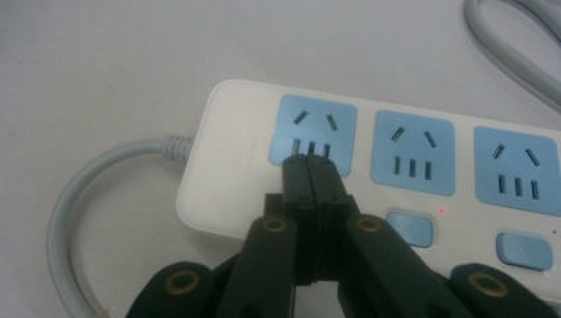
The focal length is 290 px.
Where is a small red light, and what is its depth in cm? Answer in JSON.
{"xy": [441, 212], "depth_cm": 11.1}
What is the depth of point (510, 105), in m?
0.161
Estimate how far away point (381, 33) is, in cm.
17.8
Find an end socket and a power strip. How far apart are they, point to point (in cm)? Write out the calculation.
End socket: pixel (318, 135), depth ≈ 12.3 cm
Power strip: pixel (228, 164), depth ≈ 11.9 cm
Offset in the image plane ≈ 4.0 cm
Depth offset = 12.3 - 11.9 = 0.4 cm
Straight-line distance = √(offset in the image plane² + depth offset²) = √(4.0² + 0.4²) = 4.0 cm
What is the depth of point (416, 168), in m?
0.117
